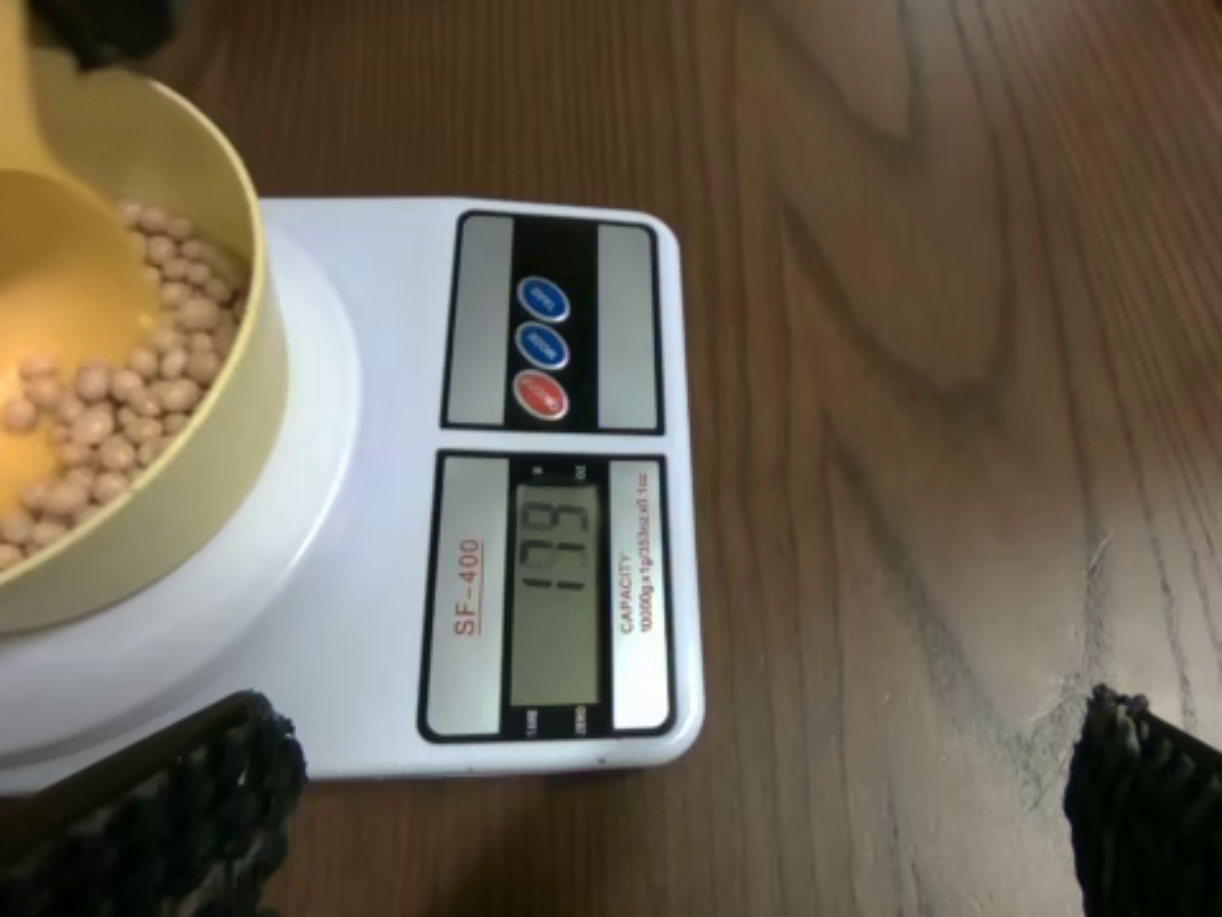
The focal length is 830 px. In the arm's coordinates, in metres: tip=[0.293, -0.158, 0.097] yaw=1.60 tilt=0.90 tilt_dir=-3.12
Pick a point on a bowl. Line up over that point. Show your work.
Bowl: at (136, 141)
Spot straight below the gripper: (679, 801)
Gap right in the image ≈ -0.121 m
Gap up in the image ≈ 0.128 m
Image right, in the arm's axes = (cos(yaw), sin(yaw)) = (cos(1.60), sin(1.60)) = (-0.029, 1.000)
Image up, in the arm's axes = (-sin(yaw), cos(yaw)) = (-1.000, -0.029)
Move = gap right × image right + gap up × image up = -0.121 × (-0.029, 1.000) + 0.128 × (-1.000, -0.029) = (-0.124, -0.125) m
Goal = tip + move = (0.293, -0.158) + (-0.124, -0.125) = (0.169, -0.283) m
Distance to move = √((-0.124)² + (-0.125)²) = 0.176 m
Lined up before the move (within 0.02 m)? 0.176 ≥ 0.02, so no
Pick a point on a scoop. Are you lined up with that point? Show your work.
Scoop: at (11, 281)
Spot straight below the gripper: (679, 801)
Gap right in the image ≈ -0.141 m
Gap up in the image ≈ 0.094 m
Image right, in the arm's axes = (cos(yaw), sin(yaw)) = (cos(1.60), sin(1.60)) = (-0.029, 1.000)
Image up, in the arm's axes = (-sin(yaw), cos(yaw)) = (-1.000, -0.029)
Move = gap right × image right + gap up × image up = -0.141 × (-0.029, 1.000) + 0.094 × (-1.000, -0.029) = (-0.090, -0.144) m
Goal = tip + move = (0.293, -0.158) + (-0.090, -0.144) = (0.203, -0.302) m
Distance to move = √((-0.090)² + (-0.144)²) = 0.170 m
Lined up (within 0.02 m)? 0.170 ≥ 0.02, so no
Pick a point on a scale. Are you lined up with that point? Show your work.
Scale: at (441, 584)
Spot straight below the gripper: (679, 801)
Gap right in the image ≈ -0.055 m
Gap up in the image ≈ 0.044 m
Image right, in the arm's axes = (cos(yaw), sin(yaw)) = (cos(1.60), sin(1.60)) = (-0.029, 1.000)
Image up, in the arm's axes = (-sin(yaw), cos(yaw)) = (-1.000, -0.029)
Move = gap right × image right + gap up × image up = -0.055 × (-0.029, 1.000) + 0.044 × (-1.000, -0.029) = (-0.042, -0.056) m
Goal = tip + move = (0.293, -0.158) + (-0.042, -0.056) = (0.251, -0.214) m
Distance to move = √((-0.042)² + (-0.056)²) = 0.070 m
Lined up (within 0.02 m)? 0.070 ≥ 0.02, so no
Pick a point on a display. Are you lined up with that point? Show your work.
Display: at (561, 513)
Spot straight below the gripper: (679, 801)
Gap right in the image ≈ -0.030 m
Gap up in the image ≈ 0.064 m
Image right, in the arm's axes = (cos(yaw), sin(yaw)) = (cos(1.60), sin(1.60)) = (-0.029, 1.000)
Image up, in the arm's axes = (-sin(yaw), cos(yaw)) = (-1.000, -0.029)
Move = gap right × image right + gap up × image up = -0.030 × (-0.029, 1.000) + 0.064 × (-1.000, -0.029) = (-0.063, -0.032) m
Goal = tip + move = (0.293, -0.158) + (-0.063, -0.032) = (0.230, -0.190) m
Distance to move = √((-0.063)² + (-0.032)²) = 0.071 m
Lined up (within 0.02 m)? 0.071 ≥ 0.02, so no
